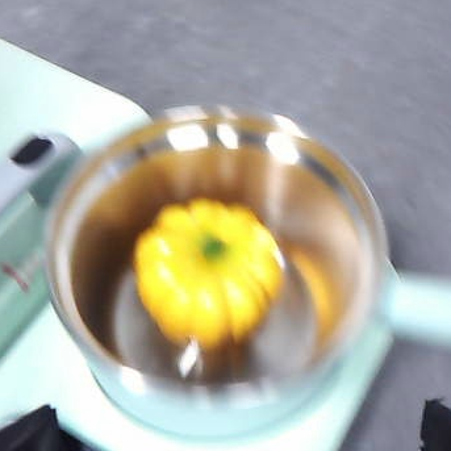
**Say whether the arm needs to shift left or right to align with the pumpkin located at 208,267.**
Left!

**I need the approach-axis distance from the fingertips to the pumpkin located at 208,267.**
Approx. 0.178 m.

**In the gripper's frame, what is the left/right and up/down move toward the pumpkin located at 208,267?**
0.015 m left / 0.030 m down.

